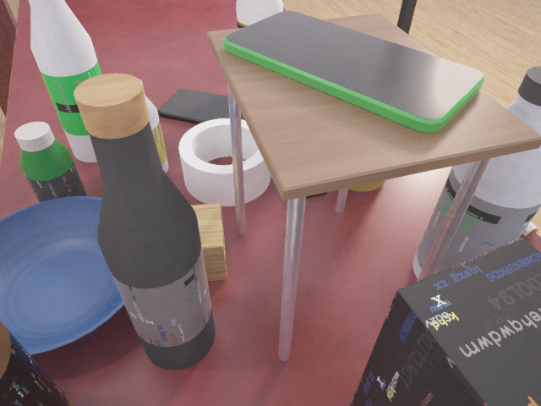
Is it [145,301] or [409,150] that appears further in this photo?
[145,301]

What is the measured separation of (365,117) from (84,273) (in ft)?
0.99

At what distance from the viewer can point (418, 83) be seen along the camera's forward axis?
0.23m

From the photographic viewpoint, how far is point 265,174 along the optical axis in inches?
18.29

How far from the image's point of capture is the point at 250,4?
0.52 meters

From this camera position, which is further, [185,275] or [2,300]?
[2,300]

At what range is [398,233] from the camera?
1.430 feet

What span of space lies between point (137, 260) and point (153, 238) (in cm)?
1.6

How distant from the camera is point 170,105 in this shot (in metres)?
0.59

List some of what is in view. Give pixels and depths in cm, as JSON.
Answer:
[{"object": "phone", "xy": [359, 68], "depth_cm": 24.3}]

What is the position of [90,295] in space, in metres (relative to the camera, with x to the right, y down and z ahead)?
(-0.163, 0.084, 0.372)

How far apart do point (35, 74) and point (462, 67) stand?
26.29 inches

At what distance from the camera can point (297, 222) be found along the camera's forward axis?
0.22 metres

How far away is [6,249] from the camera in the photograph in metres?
0.39

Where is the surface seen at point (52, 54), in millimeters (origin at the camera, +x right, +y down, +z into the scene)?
(-220, -150, 415)

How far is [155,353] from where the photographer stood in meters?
0.31

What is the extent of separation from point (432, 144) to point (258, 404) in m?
0.23

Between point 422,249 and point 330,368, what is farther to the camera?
point 422,249
